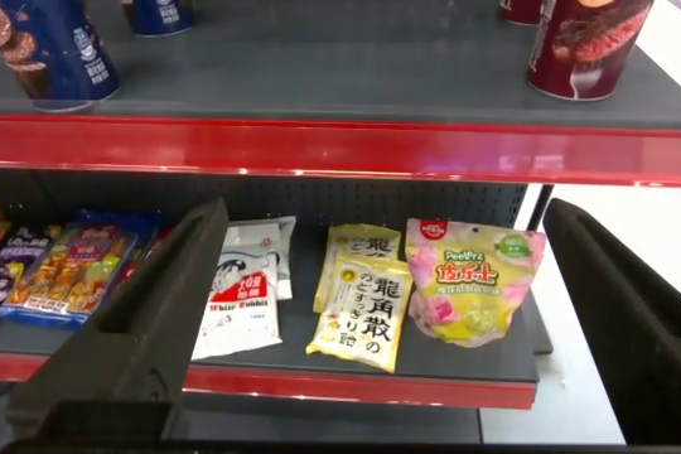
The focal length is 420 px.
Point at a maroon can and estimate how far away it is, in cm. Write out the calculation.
Position in the image: (587, 44)
Opposite edges: (537, 32), (629, 55)
Apparent size = √((629 - 537)² + (55 - 32)²) = 95 px
True size ≈ 6.3 cm
Depth = focal length · true size / apparent size = 420 · 6.3 / 95 = 27.9 cm
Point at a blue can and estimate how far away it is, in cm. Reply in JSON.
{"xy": [51, 51], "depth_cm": 27.5}
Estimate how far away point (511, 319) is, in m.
0.671
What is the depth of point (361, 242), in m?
0.751
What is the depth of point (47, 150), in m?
0.313
